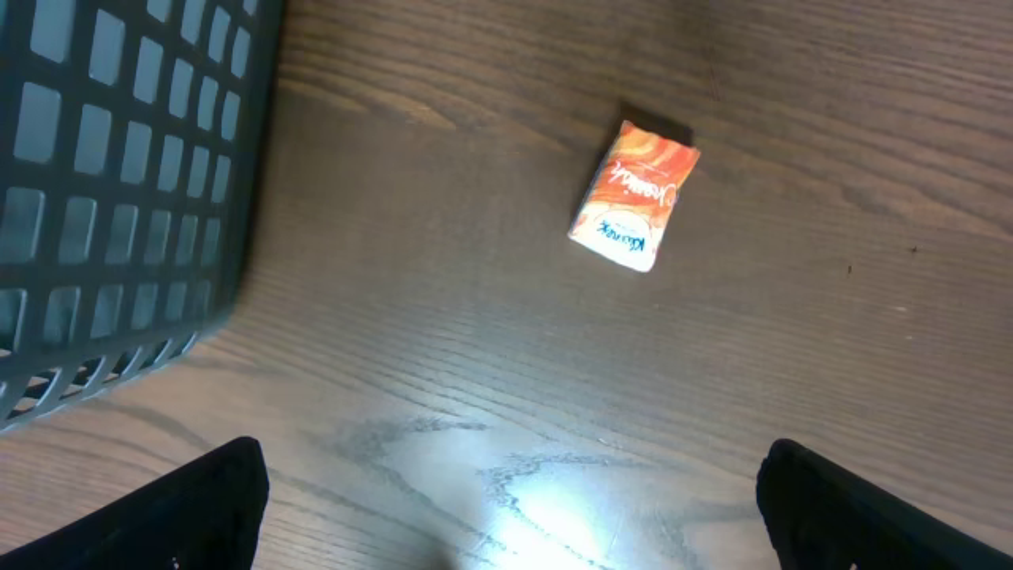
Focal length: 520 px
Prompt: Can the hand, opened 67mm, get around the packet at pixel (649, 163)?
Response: Yes.

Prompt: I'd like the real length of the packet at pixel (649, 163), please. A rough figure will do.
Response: Approximately 73mm.

